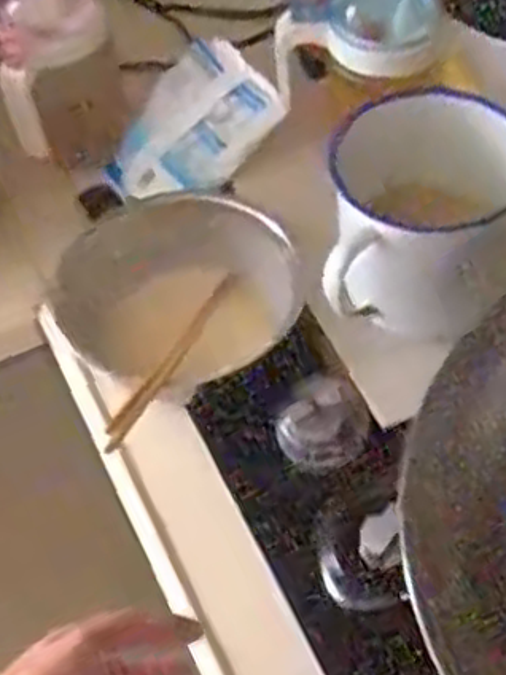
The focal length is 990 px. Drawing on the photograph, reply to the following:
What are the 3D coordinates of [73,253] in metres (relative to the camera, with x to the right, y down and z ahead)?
(-0.131, -0.061, 0.769)

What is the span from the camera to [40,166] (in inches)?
29.03

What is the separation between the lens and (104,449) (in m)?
0.58

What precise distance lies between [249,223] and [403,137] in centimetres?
13.9

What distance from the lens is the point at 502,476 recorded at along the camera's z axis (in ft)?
1.81

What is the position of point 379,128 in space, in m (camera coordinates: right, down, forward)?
(0.083, -0.135, 0.649)

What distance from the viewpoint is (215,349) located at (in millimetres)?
765

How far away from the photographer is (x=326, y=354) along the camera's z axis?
653 millimetres

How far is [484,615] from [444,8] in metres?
0.41

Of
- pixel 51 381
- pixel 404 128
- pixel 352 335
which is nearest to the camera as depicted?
pixel 404 128

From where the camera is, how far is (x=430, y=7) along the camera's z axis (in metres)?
0.68

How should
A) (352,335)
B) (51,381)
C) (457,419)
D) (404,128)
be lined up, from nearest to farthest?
(457,419)
(404,128)
(352,335)
(51,381)

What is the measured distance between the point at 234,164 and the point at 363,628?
36.9 cm

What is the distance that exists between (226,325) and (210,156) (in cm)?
12.7

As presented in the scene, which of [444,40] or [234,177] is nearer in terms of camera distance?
[444,40]

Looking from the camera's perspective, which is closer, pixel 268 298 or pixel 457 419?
pixel 457 419

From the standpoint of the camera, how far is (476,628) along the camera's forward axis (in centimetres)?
55.3

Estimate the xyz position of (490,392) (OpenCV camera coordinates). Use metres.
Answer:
(0.132, 0.030, 0.539)

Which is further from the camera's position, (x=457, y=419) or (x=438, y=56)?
(x=438, y=56)

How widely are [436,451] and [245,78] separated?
351 millimetres

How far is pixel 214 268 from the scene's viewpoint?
75.6cm

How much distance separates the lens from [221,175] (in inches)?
30.56

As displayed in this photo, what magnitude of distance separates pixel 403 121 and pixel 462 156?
48 mm
